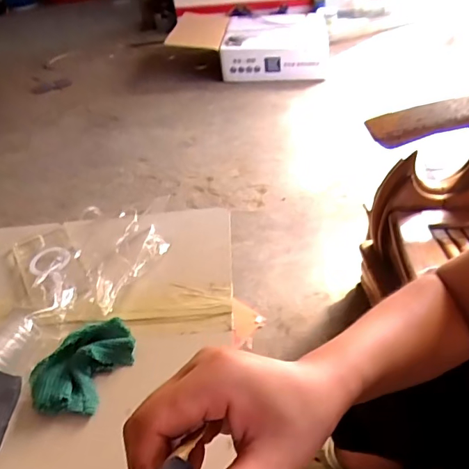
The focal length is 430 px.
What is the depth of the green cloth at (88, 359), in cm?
50.6
